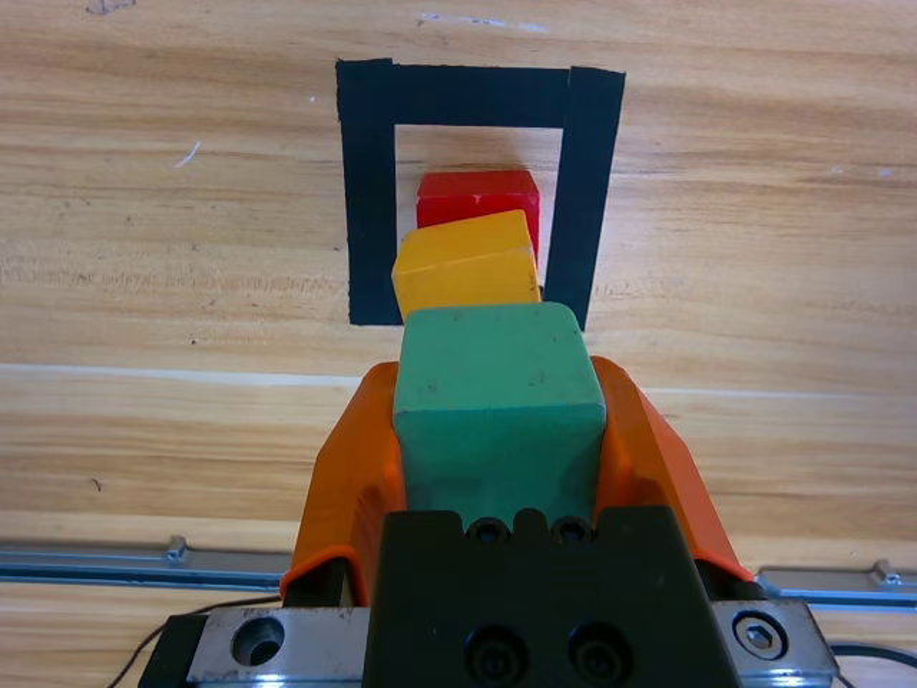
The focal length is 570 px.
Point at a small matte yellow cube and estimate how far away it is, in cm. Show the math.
Position in the image: (476, 261)
Edges: (392, 276), (532, 255)
Span in the image = √((532 - 392)² + (276 - 255)²) = 142 px
Actual span ≈ 3.8 cm
Distance = focal length · actual span / span in the image = 570 · 3.8 / 142 = 15.3 cm
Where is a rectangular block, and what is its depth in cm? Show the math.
Position in the image: (497, 393)
Edges: (394, 420), (603, 409)
Span in the image = √((603 - 394)² + (420 - 409)²) = 209 px
Actual span ≈ 4.0 cm
Distance = focal length · actual span / span in the image = 570 · 4.0 / 209 = 10.9 cm
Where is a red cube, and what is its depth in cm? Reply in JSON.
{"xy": [450, 197], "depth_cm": 17.9}
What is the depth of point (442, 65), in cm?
19.8
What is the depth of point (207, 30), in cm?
19.3
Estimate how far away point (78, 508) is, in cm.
29.8
